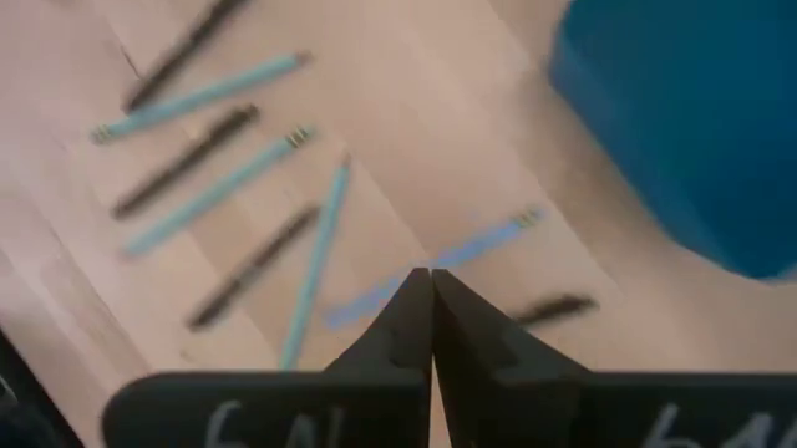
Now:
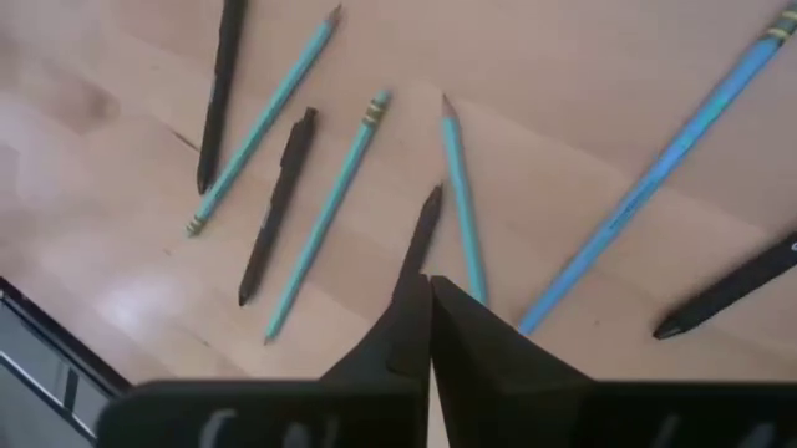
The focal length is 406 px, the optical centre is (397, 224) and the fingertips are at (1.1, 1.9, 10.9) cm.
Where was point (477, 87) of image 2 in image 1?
[370, 157]
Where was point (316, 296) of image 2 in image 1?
[186, 241]
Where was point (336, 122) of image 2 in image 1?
[267, 124]
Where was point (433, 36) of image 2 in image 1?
[360, 111]
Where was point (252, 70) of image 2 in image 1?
[221, 49]
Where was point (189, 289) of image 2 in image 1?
[65, 182]
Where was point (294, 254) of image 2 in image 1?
[182, 200]
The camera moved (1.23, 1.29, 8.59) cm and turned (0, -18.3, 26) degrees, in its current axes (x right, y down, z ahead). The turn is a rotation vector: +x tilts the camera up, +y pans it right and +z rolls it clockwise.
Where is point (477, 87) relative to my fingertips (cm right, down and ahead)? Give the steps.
Match in image 1: (370, 157)
Lens distortion: small
Corrected for the turn = (370, 157) rotated by (0, 18.3, -26) degrees = (470, 145)
Shift in y = 145 − 87 = 58 px
Pixels from centre = 145 − 224 = -79 px
Depth = (focal length × move down − pixels from centre × move ahead) ÷ shift = (406 × 1.29 − (-79) × 8.59) ÷ 58 = (523.74 − (-678.61)) ÷ 58 = 1202.35 ÷ 58 = 20.7 cm
Right of the camera = (x − centre x) × depth ÷ focal length = (477 − 397) × 20.7 ÷ 406 = 4.1 cm
Down from the camera = (y − centre y) × depth ÷ focal length = (87 − 224) × 20.7 ÷ 406 = -7.0 cm
From the fingertips = (right, down, depth) − fingertips = (4.1, -7.0, 20.7) − (1.1, 1.9, 10.9) = (3.0, -8.9, 9.8) cm
Between the fingers? no
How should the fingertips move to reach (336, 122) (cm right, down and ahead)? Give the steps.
Match in image 1: (267, 124)
Lens distortion: small
Corrected for the turn = (267, 124) rotated by (0, 18.3, -26) degrees = (368, 165)
Shift in y = 165 − 122 = 43 px
Pixels from centre = 165 − 224 = -59 px
Depth = (focal length × move down − pixels from centre × move ahead) ÷ shift = (406 × 1.29 − (-59) × 8.59) ÷ 43 = (523.74 − (-506.81)) ÷ 43 = 1030.55 ÷ 43 = 24.0 cm
Right of the camera = (x − centre x) × depth ÷ focal length = (336 − 397) × 24.0 ÷ 406 = -3.6 cm
Down from the camera = (y − centre y) × depth ÷ focal length = (122 − 224) × 24.0 ÷ 406 = -6.0 cm
From the fingertips = (right, down, depth) − fingertips = (-3.6, -6.0, 24.0) − (1.1, 1.9, 10.9) = (-4.7, -7.9, 13.1) cm
Between the fingers? no
